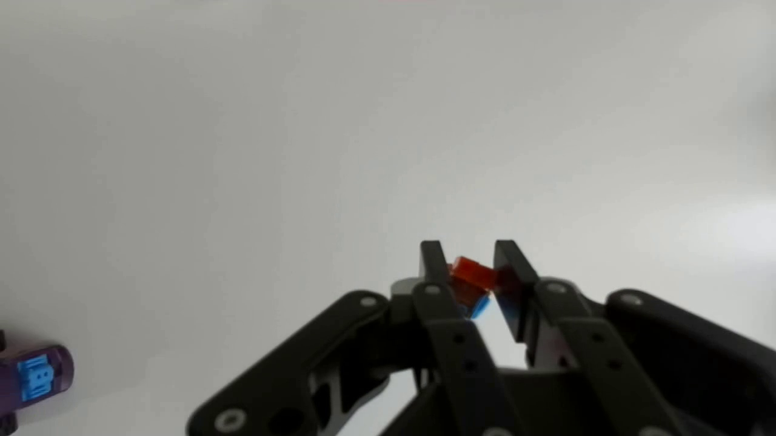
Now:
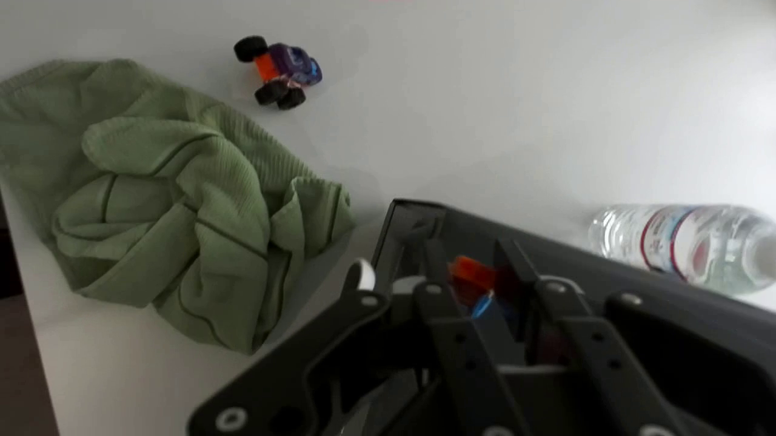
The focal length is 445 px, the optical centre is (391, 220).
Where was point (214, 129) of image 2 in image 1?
out of view
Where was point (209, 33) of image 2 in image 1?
out of view
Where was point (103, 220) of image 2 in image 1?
out of view
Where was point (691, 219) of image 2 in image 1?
out of view
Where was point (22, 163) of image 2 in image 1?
out of view
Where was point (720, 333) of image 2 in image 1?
on the gripper
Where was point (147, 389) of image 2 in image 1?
out of view
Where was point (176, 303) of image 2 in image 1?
out of view
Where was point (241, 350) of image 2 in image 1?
out of view
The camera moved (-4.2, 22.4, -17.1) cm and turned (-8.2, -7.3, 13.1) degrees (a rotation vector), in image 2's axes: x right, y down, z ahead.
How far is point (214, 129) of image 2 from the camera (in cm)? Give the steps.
Same point in image 1: out of view, so can't triangulate
Depth by eye ≈ 40.4 cm
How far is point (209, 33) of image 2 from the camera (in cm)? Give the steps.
Same point in image 1: out of view, so can't triangulate
Depth by eye ≈ 42.6 cm
